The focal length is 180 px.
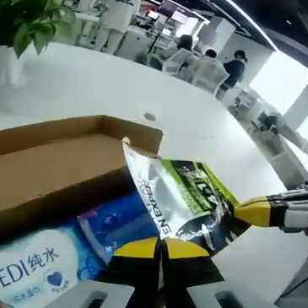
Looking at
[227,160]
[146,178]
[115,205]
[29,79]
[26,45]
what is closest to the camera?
[146,178]

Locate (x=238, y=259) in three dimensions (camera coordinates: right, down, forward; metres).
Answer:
(0.177, 0.219, 0.297)

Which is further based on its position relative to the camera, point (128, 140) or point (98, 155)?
point (128, 140)

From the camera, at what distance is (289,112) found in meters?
3.828

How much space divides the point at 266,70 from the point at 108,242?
6.210 metres

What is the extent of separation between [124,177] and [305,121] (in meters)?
5.269

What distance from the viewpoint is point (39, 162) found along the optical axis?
0.690 ft

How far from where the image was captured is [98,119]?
34.1 cm

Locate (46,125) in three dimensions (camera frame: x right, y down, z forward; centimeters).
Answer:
(-18.3, -4.9, 26.2)

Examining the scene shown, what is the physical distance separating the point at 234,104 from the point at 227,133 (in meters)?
4.353

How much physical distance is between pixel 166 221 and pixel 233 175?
0.463 meters

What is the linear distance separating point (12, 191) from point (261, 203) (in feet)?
0.904

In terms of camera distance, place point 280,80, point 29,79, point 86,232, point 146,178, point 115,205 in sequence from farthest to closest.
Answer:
point 280,80
point 29,79
point 115,205
point 86,232
point 146,178

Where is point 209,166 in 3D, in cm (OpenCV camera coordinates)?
(15.8, 3.5, 49.2)

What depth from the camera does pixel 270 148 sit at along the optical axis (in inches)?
153.77

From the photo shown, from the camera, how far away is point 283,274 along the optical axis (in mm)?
304

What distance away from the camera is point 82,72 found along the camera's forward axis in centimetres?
56.8

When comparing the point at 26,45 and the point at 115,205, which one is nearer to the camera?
the point at 115,205

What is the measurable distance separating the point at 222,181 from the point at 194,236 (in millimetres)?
366

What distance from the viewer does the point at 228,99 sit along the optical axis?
13.457 feet

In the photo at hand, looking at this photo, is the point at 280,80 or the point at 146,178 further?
the point at 280,80

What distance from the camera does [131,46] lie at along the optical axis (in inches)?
104.68

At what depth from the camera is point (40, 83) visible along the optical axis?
1.366ft
